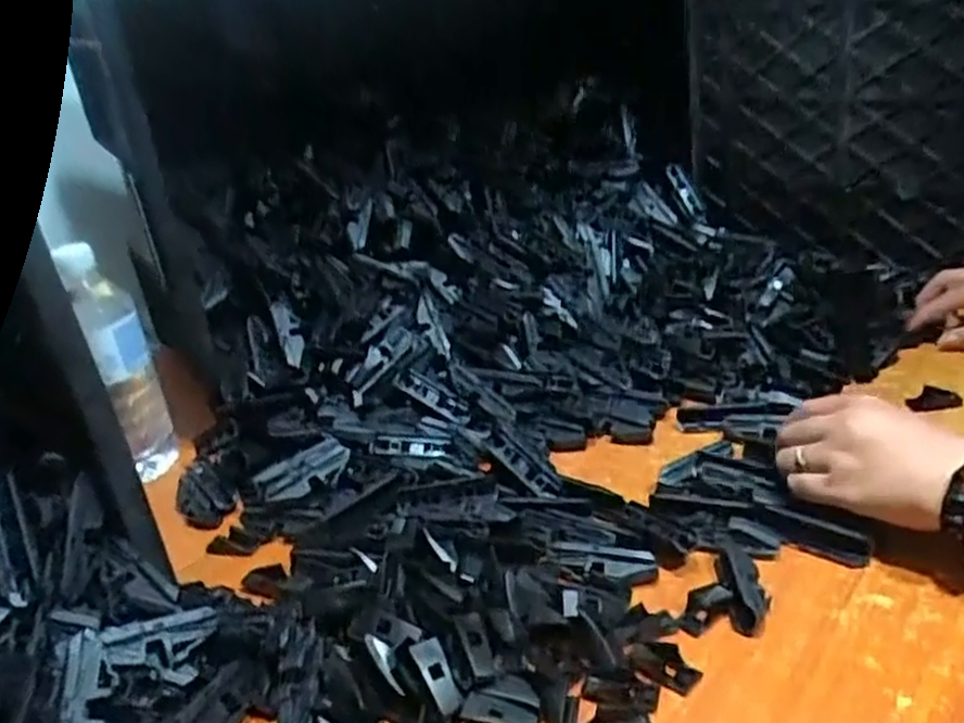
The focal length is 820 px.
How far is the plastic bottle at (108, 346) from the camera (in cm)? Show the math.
Edge pixels: (75, 241), (168, 471)
True size: about 21.6 cm
Size in pixels = sqrt((168 - 75)^2 + (471 - 241)^2) = 248 px
Distance from the camera = focal length * true size / size in pixels = 820 * 21.6 / 248 = 71.4 cm
